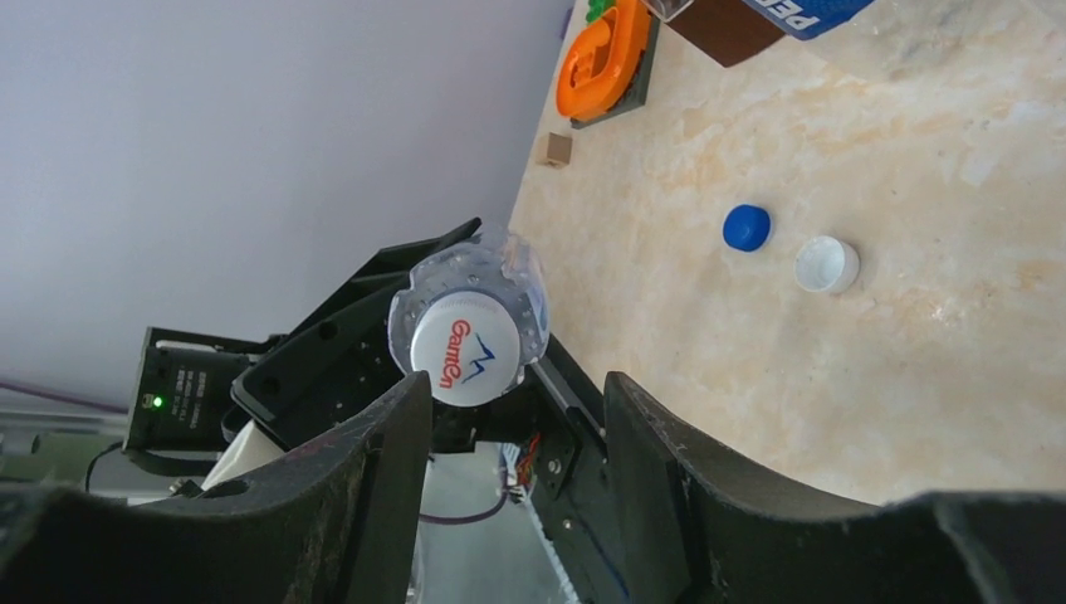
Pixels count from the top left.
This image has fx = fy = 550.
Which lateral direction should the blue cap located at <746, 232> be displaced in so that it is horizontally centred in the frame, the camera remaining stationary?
left
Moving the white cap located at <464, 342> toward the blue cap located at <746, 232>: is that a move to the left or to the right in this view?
right
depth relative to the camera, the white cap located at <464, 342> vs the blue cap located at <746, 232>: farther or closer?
closer
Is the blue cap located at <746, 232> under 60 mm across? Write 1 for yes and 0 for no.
1
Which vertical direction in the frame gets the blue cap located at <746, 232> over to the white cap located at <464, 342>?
down
